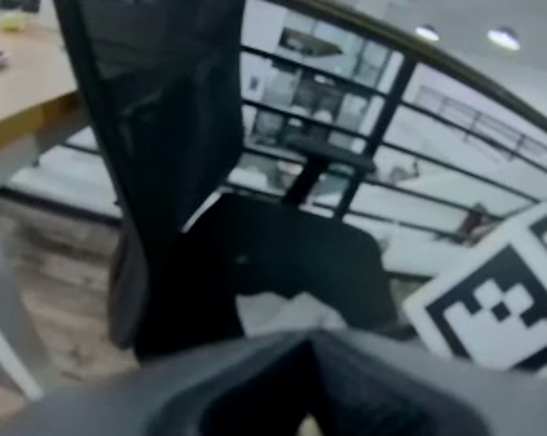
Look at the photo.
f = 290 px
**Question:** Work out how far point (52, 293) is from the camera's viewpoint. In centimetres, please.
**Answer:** I'd say 82.9 centimetres.

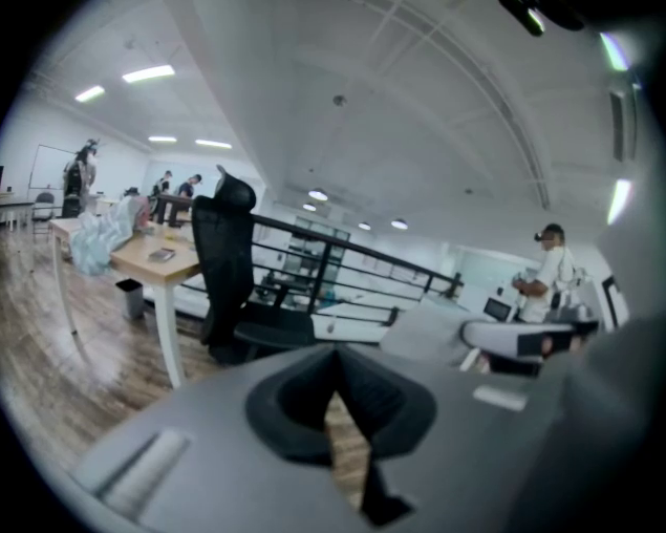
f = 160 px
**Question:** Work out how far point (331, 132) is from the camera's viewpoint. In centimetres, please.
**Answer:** I'd say 280.3 centimetres.

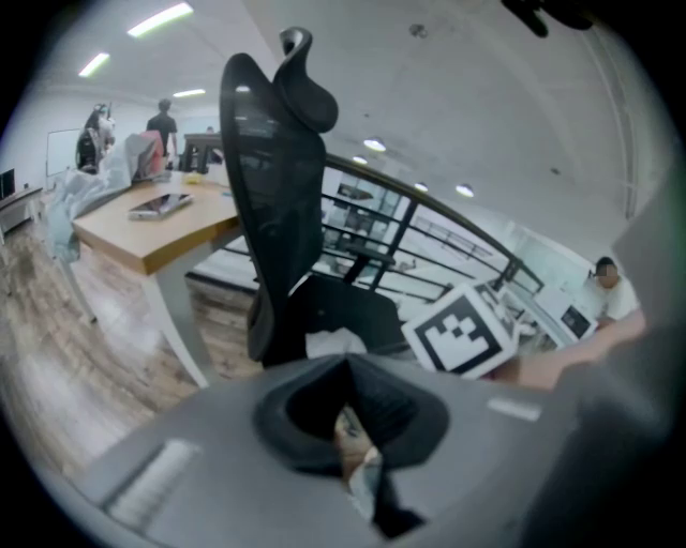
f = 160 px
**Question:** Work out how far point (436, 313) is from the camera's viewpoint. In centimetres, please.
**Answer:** I'd say 11.5 centimetres.

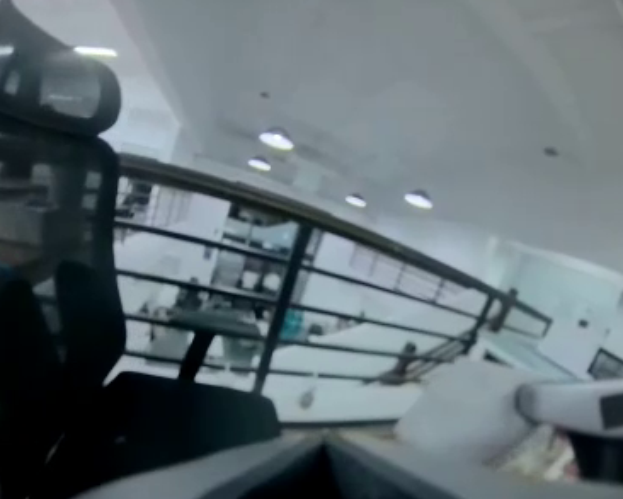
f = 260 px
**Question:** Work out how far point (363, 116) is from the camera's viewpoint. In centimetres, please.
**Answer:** I'd say 417.9 centimetres.

